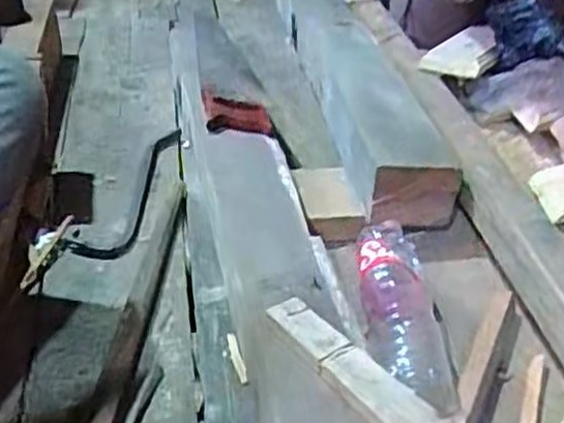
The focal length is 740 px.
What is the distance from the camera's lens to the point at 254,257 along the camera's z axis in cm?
96.0

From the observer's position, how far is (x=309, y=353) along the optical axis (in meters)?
0.734

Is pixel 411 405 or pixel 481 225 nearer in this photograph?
pixel 411 405

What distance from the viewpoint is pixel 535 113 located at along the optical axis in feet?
3.986

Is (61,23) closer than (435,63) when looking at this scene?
No

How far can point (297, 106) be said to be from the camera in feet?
3.690

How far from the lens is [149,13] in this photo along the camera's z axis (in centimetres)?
176.4

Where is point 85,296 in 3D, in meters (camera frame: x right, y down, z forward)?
(-0.254, 0.110, 0.945)

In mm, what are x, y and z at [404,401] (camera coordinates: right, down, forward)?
(111, 174, 682)

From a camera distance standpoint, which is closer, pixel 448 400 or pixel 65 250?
pixel 448 400

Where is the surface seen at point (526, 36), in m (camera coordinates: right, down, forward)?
(0.404, -0.290, 1.271)

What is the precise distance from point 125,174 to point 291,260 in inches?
15.70

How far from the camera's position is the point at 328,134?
1.187m

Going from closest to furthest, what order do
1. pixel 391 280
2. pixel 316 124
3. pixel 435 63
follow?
1. pixel 391 280
2. pixel 316 124
3. pixel 435 63

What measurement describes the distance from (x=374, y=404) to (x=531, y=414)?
228mm

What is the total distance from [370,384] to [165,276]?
0.355 metres

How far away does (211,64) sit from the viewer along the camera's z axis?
4.256 ft

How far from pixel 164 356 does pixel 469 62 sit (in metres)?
0.749

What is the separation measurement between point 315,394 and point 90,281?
38.6cm

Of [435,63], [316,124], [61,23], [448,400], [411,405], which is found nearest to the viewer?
[411,405]

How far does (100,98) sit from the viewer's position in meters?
1.366

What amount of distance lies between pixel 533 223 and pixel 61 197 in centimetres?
67.6

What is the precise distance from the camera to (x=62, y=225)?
0.992 metres
